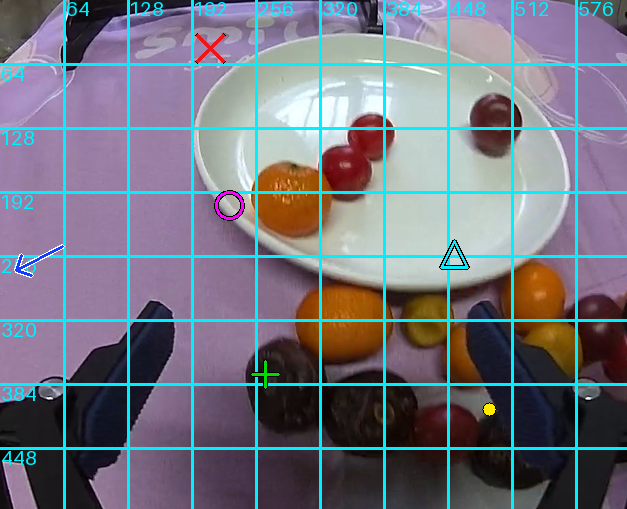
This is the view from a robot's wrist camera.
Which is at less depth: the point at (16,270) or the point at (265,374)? the point at (265,374)
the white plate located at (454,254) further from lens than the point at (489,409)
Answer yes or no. yes
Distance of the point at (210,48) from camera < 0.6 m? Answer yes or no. yes
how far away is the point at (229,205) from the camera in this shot 0.20 m
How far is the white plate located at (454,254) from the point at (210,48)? 0.29 m
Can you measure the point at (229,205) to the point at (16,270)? 0.16 m
